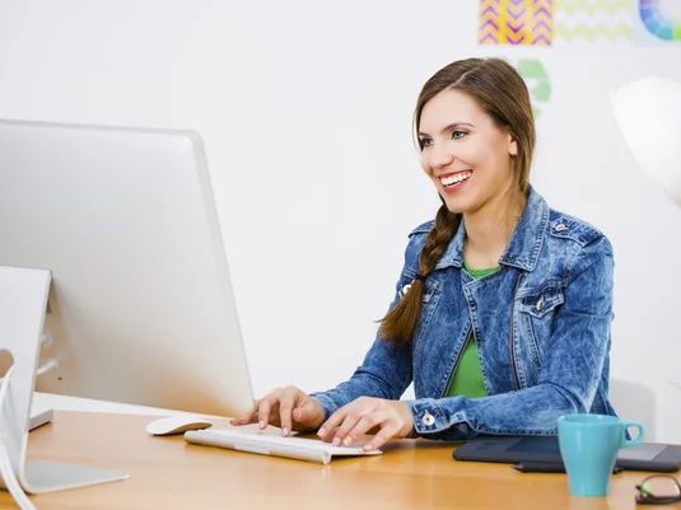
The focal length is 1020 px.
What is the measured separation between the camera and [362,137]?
3.34 meters

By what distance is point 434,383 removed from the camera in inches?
74.0

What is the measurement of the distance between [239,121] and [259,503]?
2.35 metres

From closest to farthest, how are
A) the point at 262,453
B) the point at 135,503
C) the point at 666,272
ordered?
the point at 135,503 → the point at 262,453 → the point at 666,272

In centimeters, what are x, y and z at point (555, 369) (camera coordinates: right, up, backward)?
(35, -19, -166)

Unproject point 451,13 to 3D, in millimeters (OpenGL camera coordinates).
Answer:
(356, 778, -3290)

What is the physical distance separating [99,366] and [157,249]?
200mm

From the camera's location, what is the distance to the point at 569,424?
3.88 feet

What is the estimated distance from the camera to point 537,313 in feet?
5.80

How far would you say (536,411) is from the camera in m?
1.58

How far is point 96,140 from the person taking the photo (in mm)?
1167

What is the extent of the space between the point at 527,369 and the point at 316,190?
5.54 feet

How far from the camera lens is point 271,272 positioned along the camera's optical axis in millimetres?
3387

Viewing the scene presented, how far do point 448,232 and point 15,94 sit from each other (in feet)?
6.83

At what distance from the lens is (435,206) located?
3298mm

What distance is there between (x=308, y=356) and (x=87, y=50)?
1279mm

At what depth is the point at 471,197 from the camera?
187 cm

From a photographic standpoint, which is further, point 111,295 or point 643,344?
point 643,344

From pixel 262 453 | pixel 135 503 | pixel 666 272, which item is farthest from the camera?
pixel 666 272

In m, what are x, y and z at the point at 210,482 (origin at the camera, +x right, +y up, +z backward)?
(-0.16, -0.28, -1.27)

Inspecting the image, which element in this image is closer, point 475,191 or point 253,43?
point 475,191

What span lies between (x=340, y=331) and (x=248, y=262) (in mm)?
381

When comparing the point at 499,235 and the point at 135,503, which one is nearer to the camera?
the point at 135,503
